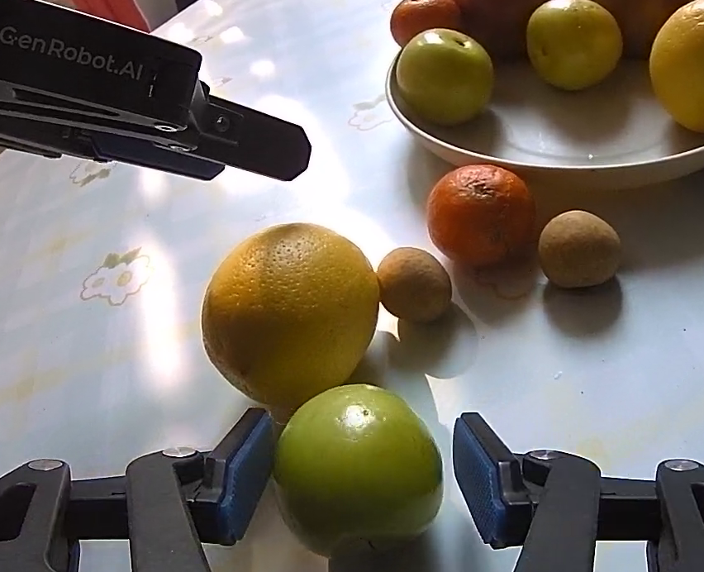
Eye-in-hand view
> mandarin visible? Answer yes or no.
Yes
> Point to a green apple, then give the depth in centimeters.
(359,470), 11.9 cm
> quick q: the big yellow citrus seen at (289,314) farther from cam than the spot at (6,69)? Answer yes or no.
Yes
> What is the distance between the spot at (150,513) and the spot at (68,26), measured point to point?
Somewhere around 9.8 cm.
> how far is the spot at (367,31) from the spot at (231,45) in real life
Roughly 12.6 cm in a straight line.
